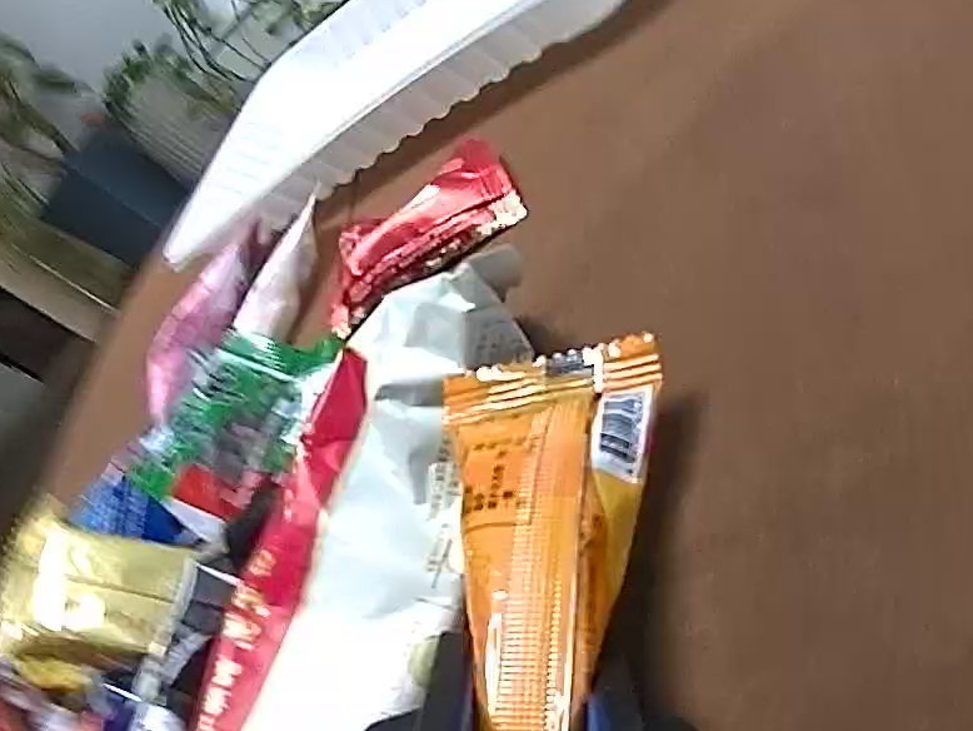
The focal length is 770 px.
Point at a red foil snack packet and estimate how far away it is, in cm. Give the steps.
Location: (469, 199)
Edge pixels: (341, 280), (506, 171)
Size in pixels = sqrt((506 - 341)^2 + (280 - 171)^2) = 198 px
Real size ≈ 6.7 cm
Depth = focal length * real size / size in pixels = 770 * 6.7 / 198 = 26.1 cm
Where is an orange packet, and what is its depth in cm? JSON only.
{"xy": [553, 436], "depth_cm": 12.9}
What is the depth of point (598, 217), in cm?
21.9
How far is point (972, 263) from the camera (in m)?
0.136
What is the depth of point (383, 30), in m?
0.409
